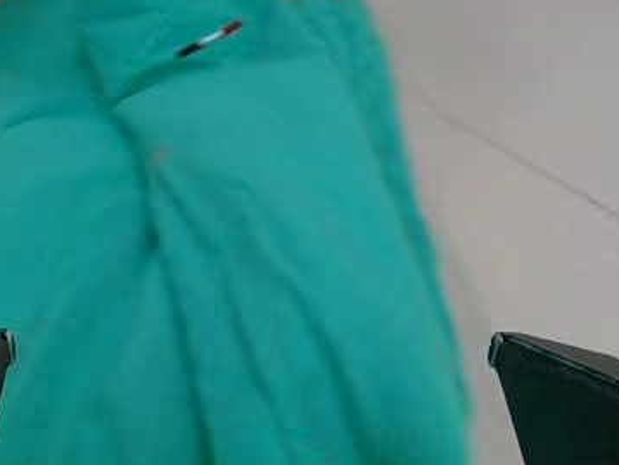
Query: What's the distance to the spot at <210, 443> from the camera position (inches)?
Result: Roughly 6.0in.
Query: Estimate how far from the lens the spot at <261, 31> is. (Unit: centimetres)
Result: About 30.3cm.
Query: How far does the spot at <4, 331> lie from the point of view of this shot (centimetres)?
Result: I'd say 9.7cm.
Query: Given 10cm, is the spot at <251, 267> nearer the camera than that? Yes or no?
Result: no
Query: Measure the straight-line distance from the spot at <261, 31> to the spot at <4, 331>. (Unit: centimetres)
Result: Around 23.1cm.
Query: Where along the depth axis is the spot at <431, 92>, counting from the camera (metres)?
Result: Approximately 0.319m.
